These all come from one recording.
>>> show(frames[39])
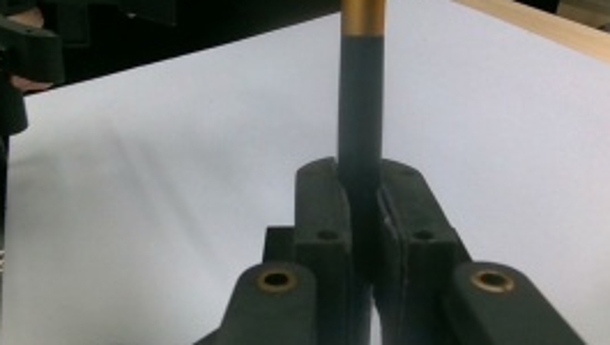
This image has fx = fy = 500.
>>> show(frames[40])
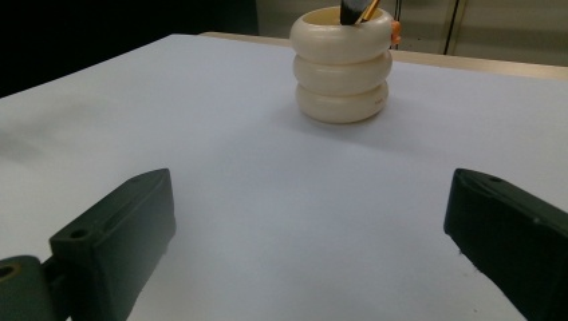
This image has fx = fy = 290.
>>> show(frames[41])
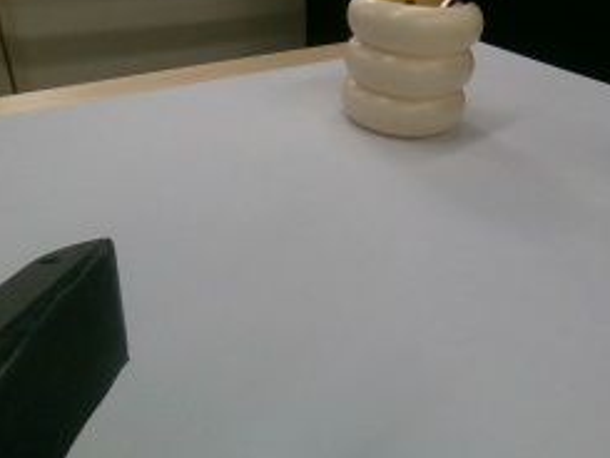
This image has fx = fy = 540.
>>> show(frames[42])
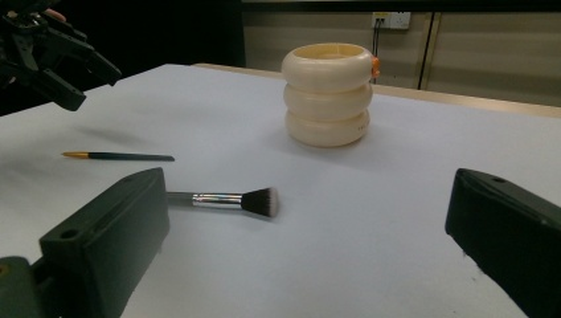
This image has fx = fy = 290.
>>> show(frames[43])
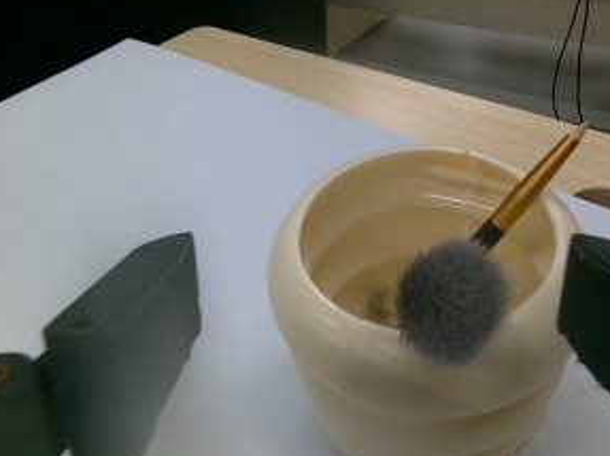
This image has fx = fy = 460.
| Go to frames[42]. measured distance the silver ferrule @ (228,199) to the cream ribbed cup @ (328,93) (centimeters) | 14.6 |
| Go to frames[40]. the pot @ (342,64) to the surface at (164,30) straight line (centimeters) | 94.5 |
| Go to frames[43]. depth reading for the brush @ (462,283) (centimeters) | 9.4 |
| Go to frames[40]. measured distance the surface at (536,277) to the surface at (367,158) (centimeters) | 20.1 |
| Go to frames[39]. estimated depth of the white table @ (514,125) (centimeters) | 37.7 |
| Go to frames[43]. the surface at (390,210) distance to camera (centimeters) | 18.9 |
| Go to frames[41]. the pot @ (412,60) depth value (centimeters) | 38.6 |
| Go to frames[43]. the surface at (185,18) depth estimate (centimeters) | 97.0 |
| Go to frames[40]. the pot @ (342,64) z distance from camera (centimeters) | 26.7 |
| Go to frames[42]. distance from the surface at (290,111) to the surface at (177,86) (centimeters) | 31.7 |
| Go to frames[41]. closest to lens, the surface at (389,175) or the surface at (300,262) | surface at (300,262) |
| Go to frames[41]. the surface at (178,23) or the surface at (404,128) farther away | surface at (178,23) |
